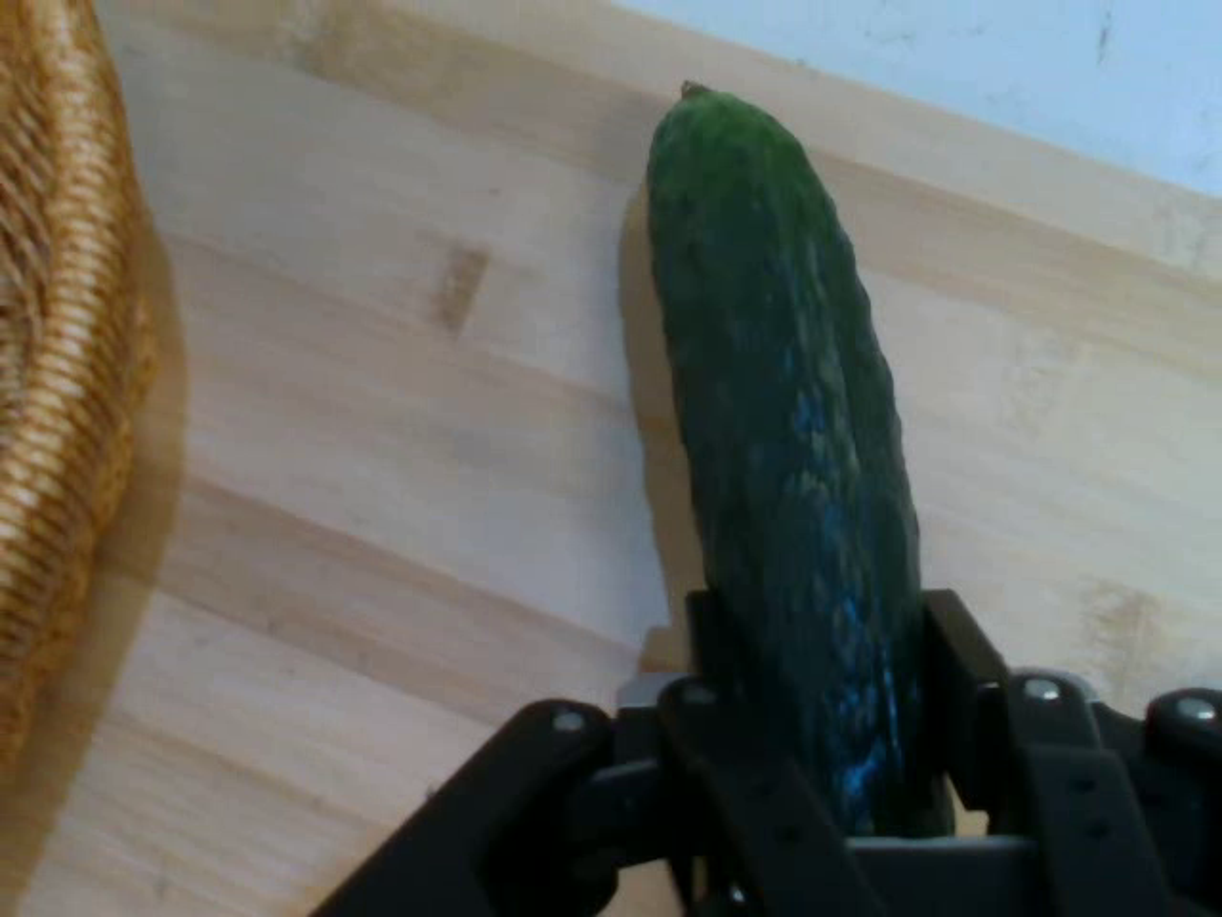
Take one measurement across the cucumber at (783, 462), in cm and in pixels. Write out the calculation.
Actual span ≈ 3.2 cm
Opposite edges: (689, 474), (901, 448)
Span in pixels = √((901 − 689)² + (474 − 448)²) = 214 px
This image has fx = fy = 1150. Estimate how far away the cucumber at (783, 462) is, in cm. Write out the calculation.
Depth = focal length × actual span ÷ span in pixels = 1150 × 3.2 ÷ 214 = 17.2 cm
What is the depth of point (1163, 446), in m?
0.240
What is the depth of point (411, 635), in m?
0.229
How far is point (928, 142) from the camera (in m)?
0.264
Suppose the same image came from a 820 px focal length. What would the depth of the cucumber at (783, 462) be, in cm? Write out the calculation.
Depth = focal length × actual span ÷ span in pixels = 820 × 3.2 ÷ 214 = 12.3 cm
